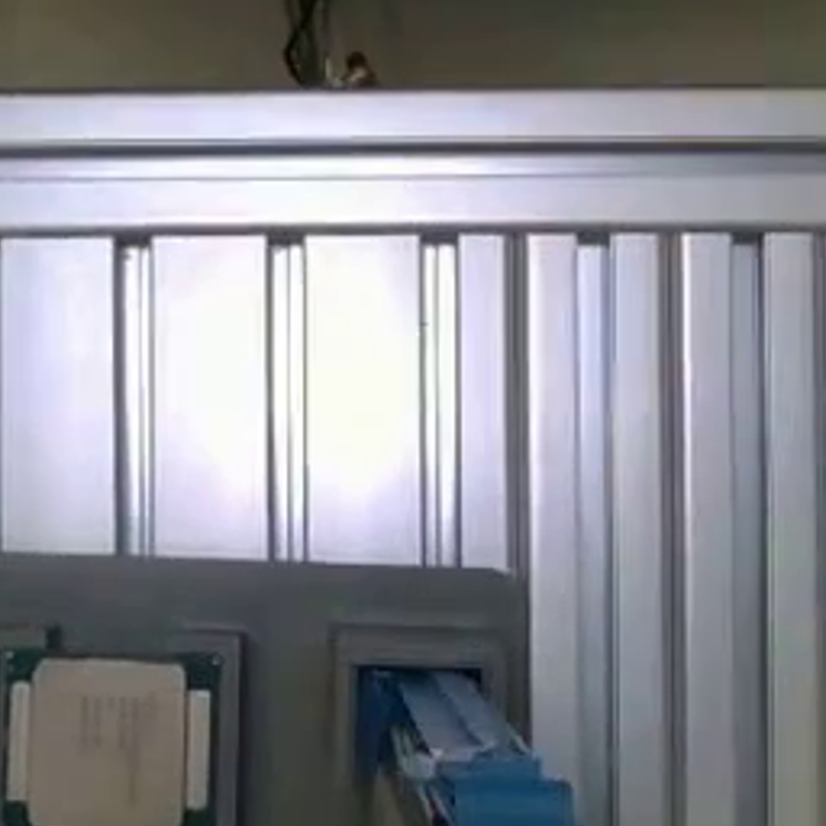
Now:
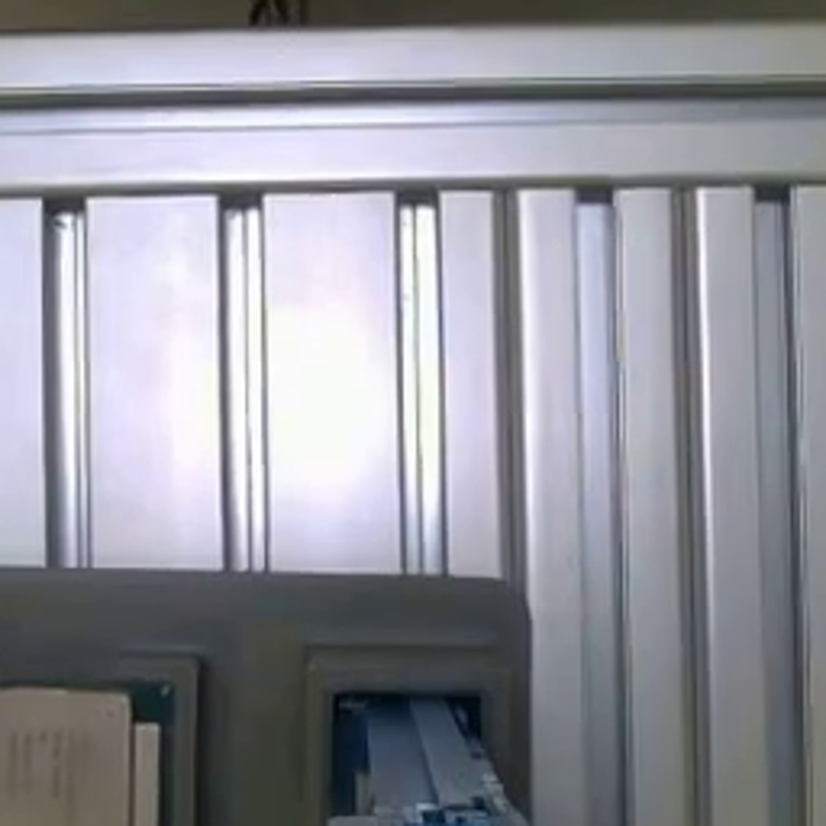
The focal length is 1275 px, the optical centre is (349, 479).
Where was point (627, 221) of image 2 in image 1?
[621, 261]
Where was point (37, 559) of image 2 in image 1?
[107, 548]
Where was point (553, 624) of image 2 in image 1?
[550, 608]
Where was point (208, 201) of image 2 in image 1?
[257, 240]
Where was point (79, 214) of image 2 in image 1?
[144, 249]
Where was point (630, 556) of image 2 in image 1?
[618, 552]
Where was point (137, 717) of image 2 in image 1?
[190, 685]
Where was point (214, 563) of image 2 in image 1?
[260, 554]
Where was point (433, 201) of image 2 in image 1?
[454, 242]
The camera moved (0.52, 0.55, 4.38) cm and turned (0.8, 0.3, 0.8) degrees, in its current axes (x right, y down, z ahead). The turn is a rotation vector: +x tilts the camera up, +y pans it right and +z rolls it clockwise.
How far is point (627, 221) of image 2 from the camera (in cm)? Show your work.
Match in image 1: (621, 261)
Lens distortion: small
Corrected for the turn = (621, 261) rotated by (-0.8, -0.3, -0.8) degrees = (610, 276)
Parallax in y = 276 − 221 = 55 px
Pixels from centre = 276 − 479 = -203 px
Depth = (focal length × move down − pixels from centre × move ahead) / parallax = (1275 × 0.55 − (-203) × 4.38) / 55 = (701.25 − (-889.14)) / 55 = 1590.39 / 55 = 28.9 cm
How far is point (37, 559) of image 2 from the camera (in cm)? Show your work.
Match in image 1: (107, 548)
Lens distortion: small
Corrected for the turn = (107, 548) rotated by (-0.8, -0.3, -0.8) degrees = (101, 569)
Parallax in x = 101 − 37 = 64 px
Pixels from centre = 101 − 349 = -248 px
Depth = (focal length × move right − pixels from centre × move ahead) / parallax = (1275 × 0.52 − (-248) × 4.38) / 64 = (663 − (-1086.24)) / 64 = 1749.24 / 64 = 27.3 cm
